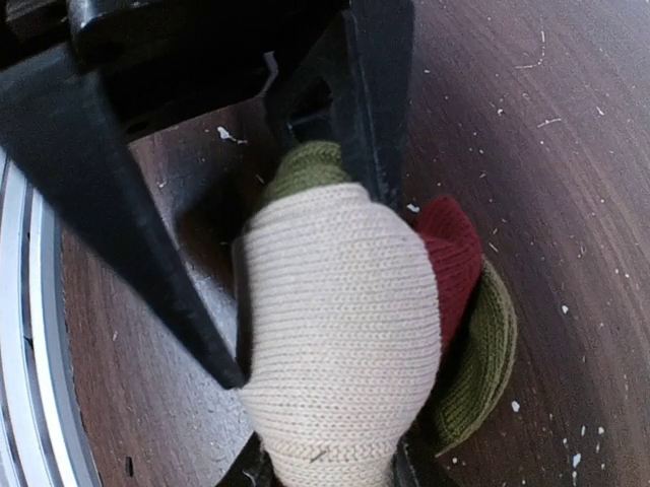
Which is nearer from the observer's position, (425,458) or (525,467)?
(425,458)

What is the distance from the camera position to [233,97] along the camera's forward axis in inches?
4.09

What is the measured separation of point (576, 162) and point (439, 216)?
8.8cm

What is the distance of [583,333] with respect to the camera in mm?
102

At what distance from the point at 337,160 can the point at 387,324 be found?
1.52 inches

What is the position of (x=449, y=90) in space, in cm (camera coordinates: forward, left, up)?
(13.6, -5.3, 6.6)

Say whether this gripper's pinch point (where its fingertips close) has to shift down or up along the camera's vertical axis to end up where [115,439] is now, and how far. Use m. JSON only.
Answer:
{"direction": "down", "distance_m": 0.022}

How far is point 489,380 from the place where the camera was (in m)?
0.083

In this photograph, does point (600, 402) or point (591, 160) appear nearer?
point (600, 402)

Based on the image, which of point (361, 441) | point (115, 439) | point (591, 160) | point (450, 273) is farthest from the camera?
point (591, 160)

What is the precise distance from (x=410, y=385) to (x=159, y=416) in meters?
0.094

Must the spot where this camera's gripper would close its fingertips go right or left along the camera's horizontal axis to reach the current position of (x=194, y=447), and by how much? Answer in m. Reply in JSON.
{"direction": "left", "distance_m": 0.049}

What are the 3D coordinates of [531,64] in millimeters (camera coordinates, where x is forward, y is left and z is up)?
(140, -104, 91)

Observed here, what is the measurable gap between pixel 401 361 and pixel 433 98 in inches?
4.53

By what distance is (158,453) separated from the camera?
9.9 cm

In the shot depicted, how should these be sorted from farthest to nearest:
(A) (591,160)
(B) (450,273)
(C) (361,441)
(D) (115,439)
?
(A) (591,160) > (D) (115,439) > (B) (450,273) > (C) (361,441)

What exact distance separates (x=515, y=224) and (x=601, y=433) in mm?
91

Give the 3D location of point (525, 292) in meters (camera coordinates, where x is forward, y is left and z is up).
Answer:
(0.108, -0.070, -0.018)

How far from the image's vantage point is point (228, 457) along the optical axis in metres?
0.098

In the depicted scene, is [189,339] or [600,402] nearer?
[189,339]

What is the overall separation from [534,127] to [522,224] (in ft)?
0.163

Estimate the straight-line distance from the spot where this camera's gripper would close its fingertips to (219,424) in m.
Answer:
0.041

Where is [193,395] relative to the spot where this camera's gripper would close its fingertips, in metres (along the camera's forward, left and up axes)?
(0.013, 0.049, 0.001)

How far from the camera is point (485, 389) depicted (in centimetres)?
8.3

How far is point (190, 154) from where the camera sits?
134mm

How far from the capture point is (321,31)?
0.067m

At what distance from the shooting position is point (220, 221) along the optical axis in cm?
12.4
